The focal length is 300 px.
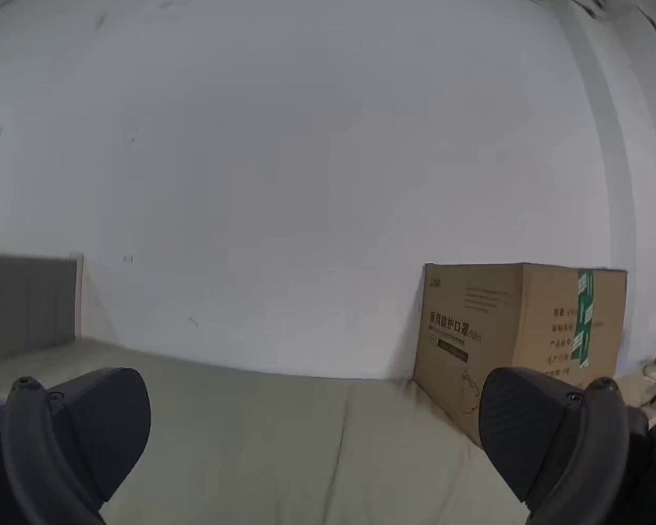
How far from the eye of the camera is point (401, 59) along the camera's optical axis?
1.227 meters

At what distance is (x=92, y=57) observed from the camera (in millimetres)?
1044

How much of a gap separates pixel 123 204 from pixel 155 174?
0.657 feet

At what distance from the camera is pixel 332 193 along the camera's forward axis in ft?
3.900

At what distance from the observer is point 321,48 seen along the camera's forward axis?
1.189m

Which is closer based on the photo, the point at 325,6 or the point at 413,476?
the point at 413,476

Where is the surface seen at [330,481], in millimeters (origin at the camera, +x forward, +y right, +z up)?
(507, 11, -450)

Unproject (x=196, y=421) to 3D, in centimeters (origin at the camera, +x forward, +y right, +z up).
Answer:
(65.5, -33.2, -42.0)

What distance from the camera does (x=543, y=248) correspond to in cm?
129.5

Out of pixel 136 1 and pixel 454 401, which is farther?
pixel 136 1

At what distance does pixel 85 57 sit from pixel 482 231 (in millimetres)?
2368

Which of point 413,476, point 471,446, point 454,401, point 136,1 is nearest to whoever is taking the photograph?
point 413,476

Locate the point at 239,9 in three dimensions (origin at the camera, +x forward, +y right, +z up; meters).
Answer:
(1.147, -0.461, 1.343)

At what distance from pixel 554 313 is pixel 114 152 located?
175.9 cm

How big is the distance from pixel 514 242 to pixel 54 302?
2062 mm

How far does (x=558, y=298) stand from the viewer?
62.6 centimetres

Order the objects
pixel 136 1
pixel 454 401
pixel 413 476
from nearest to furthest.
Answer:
pixel 413 476
pixel 454 401
pixel 136 1

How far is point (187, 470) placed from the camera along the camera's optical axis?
45.3 cm

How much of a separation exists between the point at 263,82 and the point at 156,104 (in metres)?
0.521

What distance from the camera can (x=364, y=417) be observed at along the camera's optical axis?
0.822 meters

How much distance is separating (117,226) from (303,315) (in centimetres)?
89.8

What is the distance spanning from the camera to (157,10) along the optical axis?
3.587 feet

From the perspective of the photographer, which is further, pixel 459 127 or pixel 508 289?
pixel 459 127
